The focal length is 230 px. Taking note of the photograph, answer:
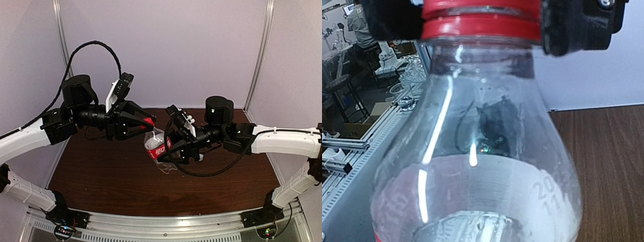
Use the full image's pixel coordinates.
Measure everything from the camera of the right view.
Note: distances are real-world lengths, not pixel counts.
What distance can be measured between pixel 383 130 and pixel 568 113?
61.9 cm

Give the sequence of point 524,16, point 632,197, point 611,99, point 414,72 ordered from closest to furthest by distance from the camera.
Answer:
point 524,16, point 632,197, point 611,99, point 414,72

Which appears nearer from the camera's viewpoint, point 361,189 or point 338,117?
point 361,189

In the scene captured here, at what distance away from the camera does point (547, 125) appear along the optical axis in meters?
0.07

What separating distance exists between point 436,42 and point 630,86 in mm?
703

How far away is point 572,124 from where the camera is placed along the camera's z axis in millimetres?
588

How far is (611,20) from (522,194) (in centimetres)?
7.6

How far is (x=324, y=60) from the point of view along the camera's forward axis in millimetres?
2664

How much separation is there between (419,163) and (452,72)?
2.7 cm

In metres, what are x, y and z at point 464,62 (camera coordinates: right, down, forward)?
(-0.005, -0.016, 0.061)

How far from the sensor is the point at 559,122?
611 millimetres

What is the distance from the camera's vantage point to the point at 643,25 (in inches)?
19.15

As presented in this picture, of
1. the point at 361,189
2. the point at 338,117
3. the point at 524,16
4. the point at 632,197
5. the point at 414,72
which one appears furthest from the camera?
the point at 338,117

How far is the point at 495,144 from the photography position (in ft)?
0.20

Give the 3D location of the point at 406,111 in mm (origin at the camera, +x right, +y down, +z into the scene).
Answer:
(-290, -35, 861)

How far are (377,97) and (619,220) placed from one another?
3117mm

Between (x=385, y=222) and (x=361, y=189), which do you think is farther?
(x=361, y=189)

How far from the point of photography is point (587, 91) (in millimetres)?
641

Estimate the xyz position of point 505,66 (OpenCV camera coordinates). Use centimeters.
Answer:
(0.6, -1.5, 6.2)

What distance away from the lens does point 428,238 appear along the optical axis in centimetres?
5.6

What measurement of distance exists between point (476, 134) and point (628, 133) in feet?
1.87

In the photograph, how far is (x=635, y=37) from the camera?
0.51m
